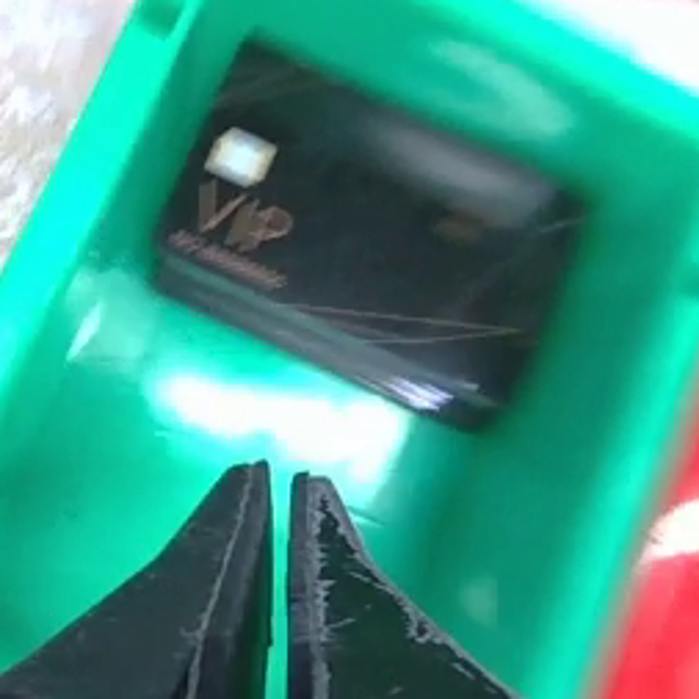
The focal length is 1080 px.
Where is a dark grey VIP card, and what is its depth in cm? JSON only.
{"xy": [335, 225], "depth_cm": 23.7}
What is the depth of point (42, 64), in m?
0.25
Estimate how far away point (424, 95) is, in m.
0.23
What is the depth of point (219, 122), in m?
0.23
